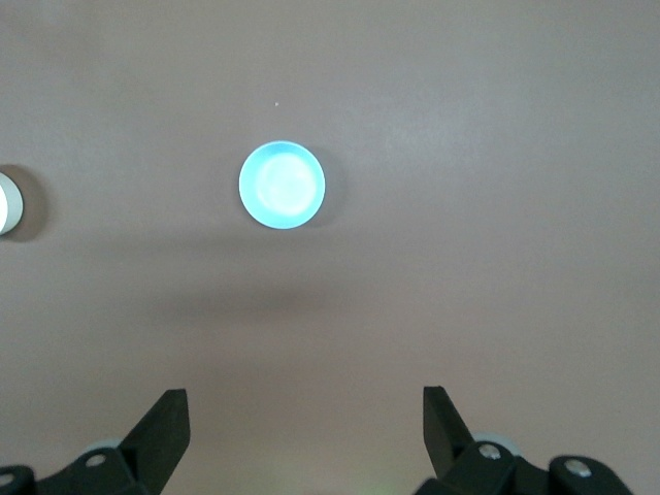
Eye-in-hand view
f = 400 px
Question: the blue bowl @ (x=281, y=185) broader than 7 centimetres
Write 1 for yes and 0 for no.
Answer: 1

Question: If I'm looking through this camera, how far away is the blue bowl @ (x=281, y=185)? In centimeters, please.
Answer: 59.2 centimetres.

